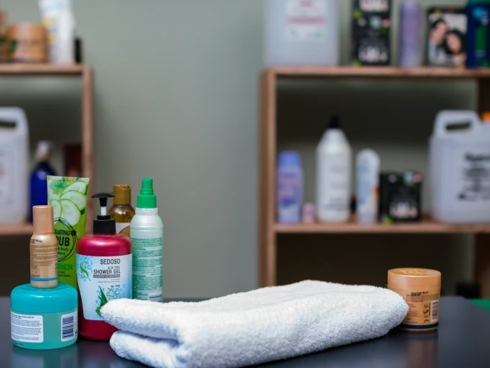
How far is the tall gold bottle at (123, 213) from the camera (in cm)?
78.9
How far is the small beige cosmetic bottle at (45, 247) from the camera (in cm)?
70.4
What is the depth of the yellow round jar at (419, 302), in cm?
77.0
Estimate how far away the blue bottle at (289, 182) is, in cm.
187.3
